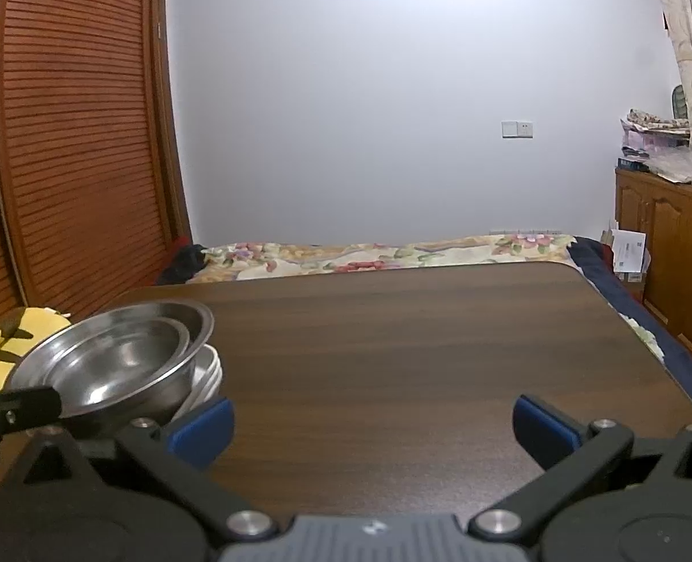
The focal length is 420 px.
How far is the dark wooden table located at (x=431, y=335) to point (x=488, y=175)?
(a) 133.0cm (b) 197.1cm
(b) 197.1cm
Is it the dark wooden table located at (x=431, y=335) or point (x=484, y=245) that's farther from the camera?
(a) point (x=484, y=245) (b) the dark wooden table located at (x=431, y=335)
(a) point (x=484, y=245)
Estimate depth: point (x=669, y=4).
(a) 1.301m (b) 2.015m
(a) 1.301m
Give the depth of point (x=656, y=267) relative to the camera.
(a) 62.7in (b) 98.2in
(a) 62.7in
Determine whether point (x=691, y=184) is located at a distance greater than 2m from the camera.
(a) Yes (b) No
(b) No
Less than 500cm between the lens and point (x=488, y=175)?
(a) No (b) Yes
(b) Yes
